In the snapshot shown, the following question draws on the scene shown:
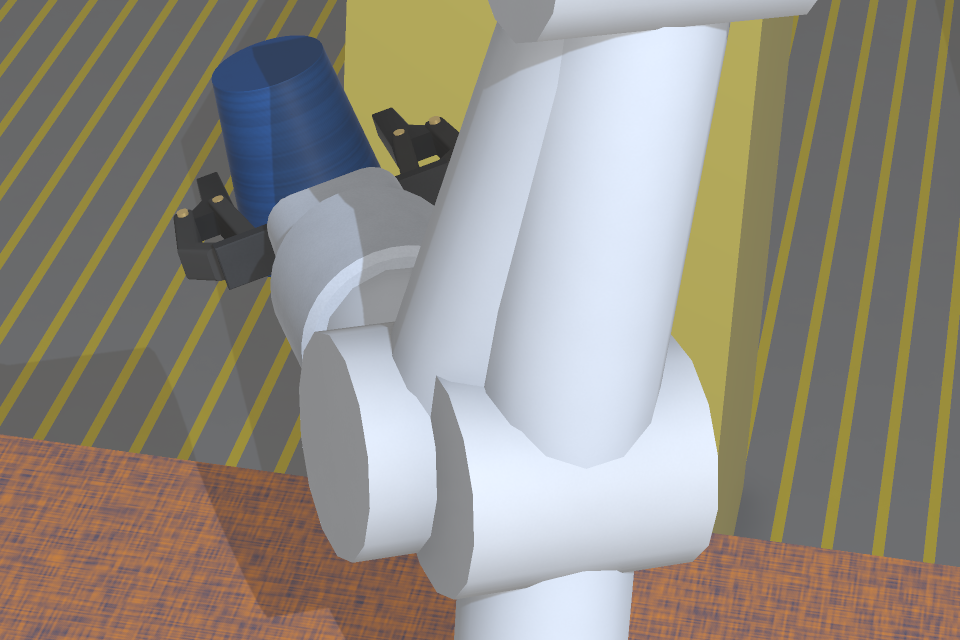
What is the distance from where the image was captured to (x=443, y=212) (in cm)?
102.4

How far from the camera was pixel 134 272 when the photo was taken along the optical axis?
2.836 meters

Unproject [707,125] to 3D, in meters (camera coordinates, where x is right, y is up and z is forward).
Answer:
(0.068, 0.058, 0.980)

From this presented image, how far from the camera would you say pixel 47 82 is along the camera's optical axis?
3163 mm

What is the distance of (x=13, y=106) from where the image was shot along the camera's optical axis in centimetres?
311.2

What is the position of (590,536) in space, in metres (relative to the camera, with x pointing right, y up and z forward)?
(0.036, -0.070, 1.053)

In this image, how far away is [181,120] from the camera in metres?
3.104

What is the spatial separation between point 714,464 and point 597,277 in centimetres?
9.6

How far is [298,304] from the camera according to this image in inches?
46.02

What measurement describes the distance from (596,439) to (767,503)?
1535 mm

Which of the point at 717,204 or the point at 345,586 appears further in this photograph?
the point at 717,204

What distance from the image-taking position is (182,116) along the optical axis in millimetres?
3112

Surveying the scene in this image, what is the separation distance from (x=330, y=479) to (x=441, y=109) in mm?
961

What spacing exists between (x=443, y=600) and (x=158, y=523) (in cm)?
12.3

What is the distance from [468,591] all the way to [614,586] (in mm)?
53

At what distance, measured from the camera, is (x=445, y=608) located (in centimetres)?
125.6

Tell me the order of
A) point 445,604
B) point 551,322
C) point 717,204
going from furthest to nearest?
1. point 717,204
2. point 445,604
3. point 551,322

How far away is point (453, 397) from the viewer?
1.043 meters

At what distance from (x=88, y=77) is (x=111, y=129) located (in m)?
0.118

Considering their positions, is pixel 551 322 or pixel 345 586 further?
pixel 345 586

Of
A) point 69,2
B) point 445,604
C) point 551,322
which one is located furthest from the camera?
point 69,2

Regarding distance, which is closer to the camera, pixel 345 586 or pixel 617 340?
pixel 617 340

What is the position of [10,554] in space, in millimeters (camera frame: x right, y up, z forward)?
(-183, -91, 1273)
